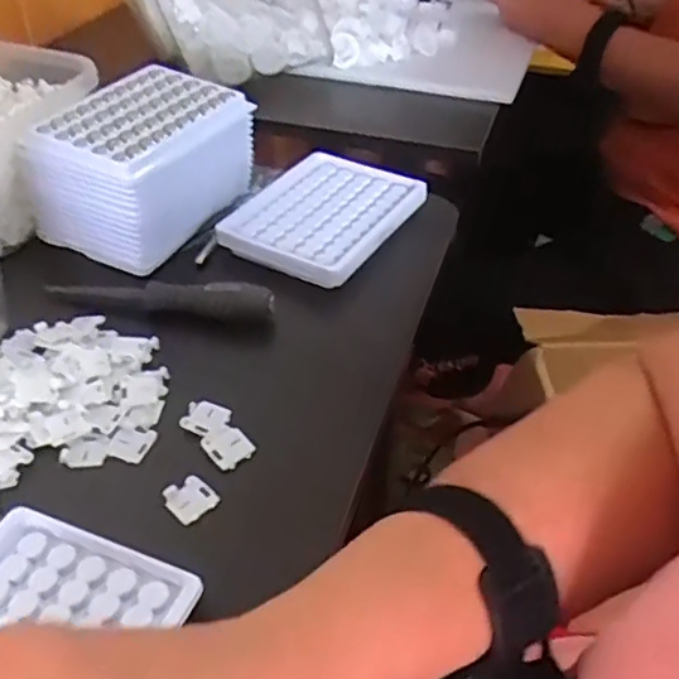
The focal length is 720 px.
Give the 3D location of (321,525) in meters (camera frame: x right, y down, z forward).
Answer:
(-0.012, 0.125, 0.481)

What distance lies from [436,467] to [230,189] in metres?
0.357

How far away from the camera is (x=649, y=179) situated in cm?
77.1

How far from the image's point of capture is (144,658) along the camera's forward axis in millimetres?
182

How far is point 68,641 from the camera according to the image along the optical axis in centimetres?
17.8

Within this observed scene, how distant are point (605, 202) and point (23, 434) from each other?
2.193 ft

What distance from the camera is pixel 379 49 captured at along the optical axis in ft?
2.321

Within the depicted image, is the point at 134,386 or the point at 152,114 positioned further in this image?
the point at 152,114

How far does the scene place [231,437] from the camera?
363 millimetres

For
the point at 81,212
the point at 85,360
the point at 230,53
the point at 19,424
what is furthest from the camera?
the point at 230,53

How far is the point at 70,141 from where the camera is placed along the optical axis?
0.433 m

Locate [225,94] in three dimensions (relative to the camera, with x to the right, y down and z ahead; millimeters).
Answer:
(-77, -166, 484)

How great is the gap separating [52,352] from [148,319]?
2.48 inches

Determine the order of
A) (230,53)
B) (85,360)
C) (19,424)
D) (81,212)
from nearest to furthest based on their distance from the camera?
(19,424)
(85,360)
(81,212)
(230,53)

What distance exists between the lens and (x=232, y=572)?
48.9 centimetres

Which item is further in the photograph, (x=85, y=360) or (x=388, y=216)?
(x=388, y=216)

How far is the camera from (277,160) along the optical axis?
26.56 inches

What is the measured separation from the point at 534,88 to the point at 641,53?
137 mm

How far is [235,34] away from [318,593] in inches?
21.58

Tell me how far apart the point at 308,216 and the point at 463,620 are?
32.5 centimetres

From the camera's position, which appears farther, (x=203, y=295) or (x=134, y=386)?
(x=203, y=295)

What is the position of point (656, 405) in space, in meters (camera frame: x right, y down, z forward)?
(0.129, 0.027, 0.291)

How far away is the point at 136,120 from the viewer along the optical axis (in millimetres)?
456
